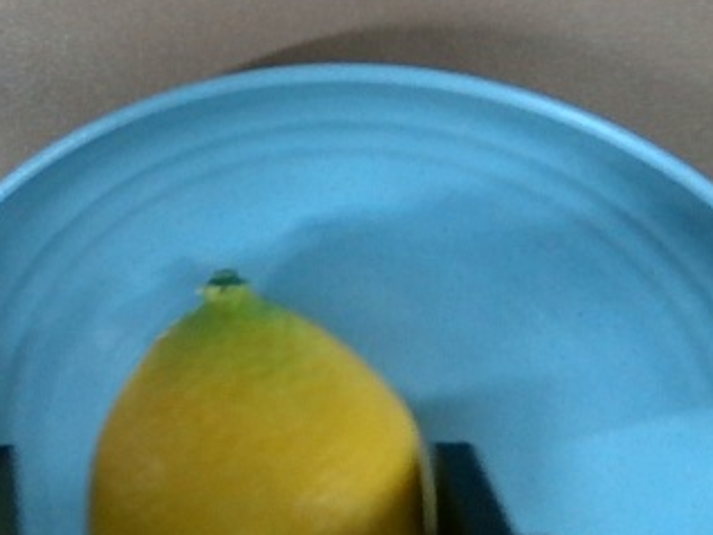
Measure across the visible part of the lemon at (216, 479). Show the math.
Physical size ≈ 5.8 cm
Opposite edges: (93, 479), (423, 479)
Size in the image = 423 - 93 = 330 px
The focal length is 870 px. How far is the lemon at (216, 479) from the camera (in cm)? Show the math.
Distance = focal length · physical size / size in the image = 870 · 5.8 / 330 = 15.3 cm
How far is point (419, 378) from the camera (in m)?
0.177
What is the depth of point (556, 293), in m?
0.167
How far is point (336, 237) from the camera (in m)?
0.172
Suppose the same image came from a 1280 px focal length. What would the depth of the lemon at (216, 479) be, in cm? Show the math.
Distance = focal length · physical size / size in the image = 1280 · 5.8 / 330 = 22.5 cm
